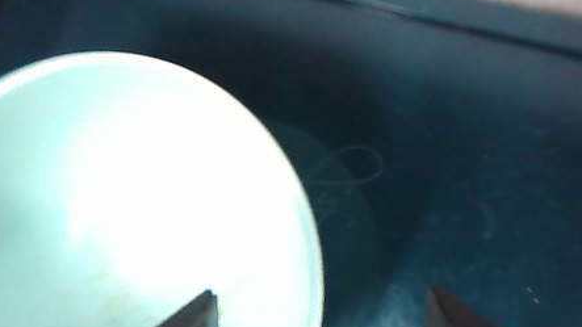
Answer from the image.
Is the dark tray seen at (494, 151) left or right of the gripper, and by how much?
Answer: right by 54 millimetres
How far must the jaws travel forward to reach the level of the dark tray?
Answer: 71 millimetres
